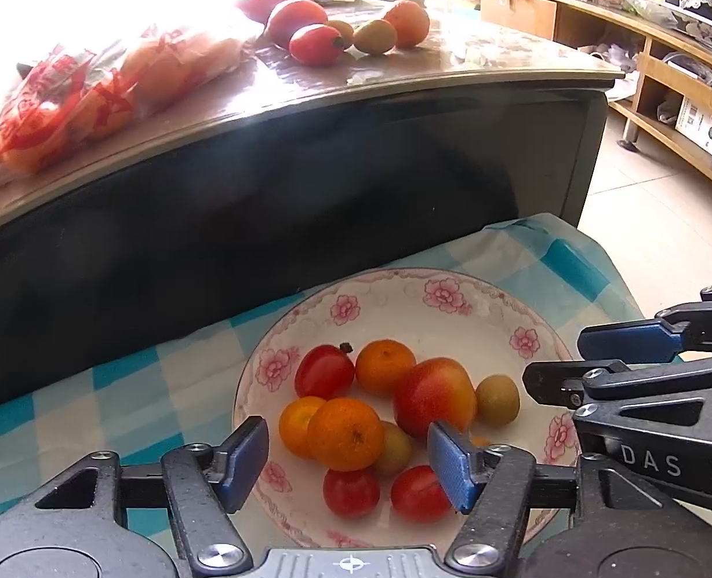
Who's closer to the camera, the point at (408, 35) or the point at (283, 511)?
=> the point at (283, 511)
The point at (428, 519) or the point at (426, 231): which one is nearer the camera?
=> the point at (428, 519)
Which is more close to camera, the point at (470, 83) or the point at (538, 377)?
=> the point at (538, 377)
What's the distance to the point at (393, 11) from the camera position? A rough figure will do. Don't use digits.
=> twenty-five centimetres
